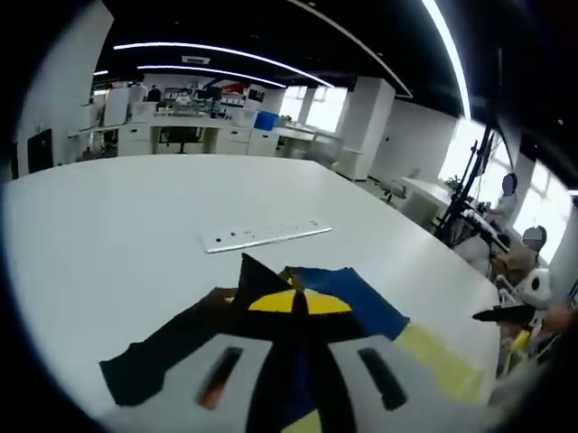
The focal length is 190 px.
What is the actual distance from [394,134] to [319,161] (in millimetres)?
3374

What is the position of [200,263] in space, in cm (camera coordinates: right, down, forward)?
(-14.9, 8.1, 25.7)

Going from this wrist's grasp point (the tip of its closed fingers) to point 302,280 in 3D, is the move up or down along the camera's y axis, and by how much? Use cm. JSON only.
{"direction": "down", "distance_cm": 5.7}

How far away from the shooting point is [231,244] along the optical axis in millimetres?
319

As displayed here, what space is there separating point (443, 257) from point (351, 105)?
15.213 feet

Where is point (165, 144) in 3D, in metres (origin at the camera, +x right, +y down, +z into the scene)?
(-2.138, -1.074, 2.393)

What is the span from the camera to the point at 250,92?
434.9 cm

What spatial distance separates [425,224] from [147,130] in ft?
12.51

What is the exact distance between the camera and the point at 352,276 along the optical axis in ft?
1.04

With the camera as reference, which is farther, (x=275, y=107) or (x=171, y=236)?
(x=275, y=107)

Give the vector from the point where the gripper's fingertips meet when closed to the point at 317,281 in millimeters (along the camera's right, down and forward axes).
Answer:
(33, 62, 163)

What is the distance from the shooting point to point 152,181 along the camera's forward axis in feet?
1.38

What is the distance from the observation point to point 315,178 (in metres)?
0.82

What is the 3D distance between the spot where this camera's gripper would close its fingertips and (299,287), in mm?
155

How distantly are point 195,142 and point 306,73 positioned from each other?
13.138 feet

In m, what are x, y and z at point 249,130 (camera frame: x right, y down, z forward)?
(-0.580, -0.971, 2.091)

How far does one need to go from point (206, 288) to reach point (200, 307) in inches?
1.51

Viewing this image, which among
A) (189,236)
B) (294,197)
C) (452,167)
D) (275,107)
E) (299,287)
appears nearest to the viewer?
(299,287)

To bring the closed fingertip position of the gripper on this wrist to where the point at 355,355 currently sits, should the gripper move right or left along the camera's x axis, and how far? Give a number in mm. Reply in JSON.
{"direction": "right", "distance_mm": 22}

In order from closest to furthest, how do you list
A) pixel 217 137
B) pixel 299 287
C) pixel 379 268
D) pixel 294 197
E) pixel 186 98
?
pixel 299 287
pixel 379 268
pixel 294 197
pixel 217 137
pixel 186 98

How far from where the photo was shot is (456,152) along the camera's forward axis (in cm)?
329.2

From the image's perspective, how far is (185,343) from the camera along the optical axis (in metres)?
0.14

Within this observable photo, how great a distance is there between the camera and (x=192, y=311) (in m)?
0.18

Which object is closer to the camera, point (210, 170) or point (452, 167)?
point (210, 170)

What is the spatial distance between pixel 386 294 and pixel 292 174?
59.4 cm

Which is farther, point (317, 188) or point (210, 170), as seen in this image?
point (317, 188)

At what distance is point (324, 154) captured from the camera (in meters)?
2.59
